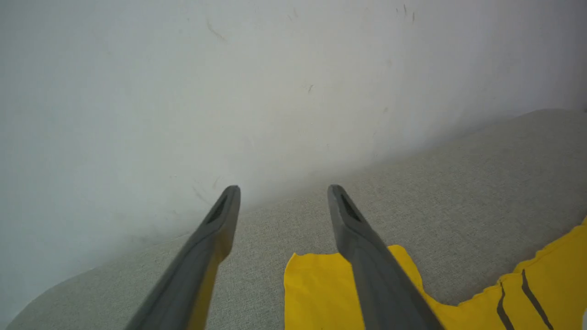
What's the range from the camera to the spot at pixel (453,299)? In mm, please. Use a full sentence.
From where the picture was taken, the spot at pixel (453,299) is about 201 mm away.
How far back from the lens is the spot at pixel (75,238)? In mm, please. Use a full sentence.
The estimated depth of the spot at pixel (75,238) from the camera is 410 mm.
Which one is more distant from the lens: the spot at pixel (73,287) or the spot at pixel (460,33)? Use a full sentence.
From the camera's viewpoint, the farther of the spot at pixel (73,287) and the spot at pixel (460,33) is the spot at pixel (460,33).
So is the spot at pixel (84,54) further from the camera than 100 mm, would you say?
Yes
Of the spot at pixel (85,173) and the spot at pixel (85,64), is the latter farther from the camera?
No
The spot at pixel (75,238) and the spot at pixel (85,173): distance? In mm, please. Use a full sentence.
Measured point to point, the spot at pixel (75,238) and the spot at pixel (85,173) are 164 mm apart.
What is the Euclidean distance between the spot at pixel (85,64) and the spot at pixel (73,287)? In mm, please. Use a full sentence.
The spot at pixel (85,64) and the spot at pixel (73,287) are 299 mm apart.
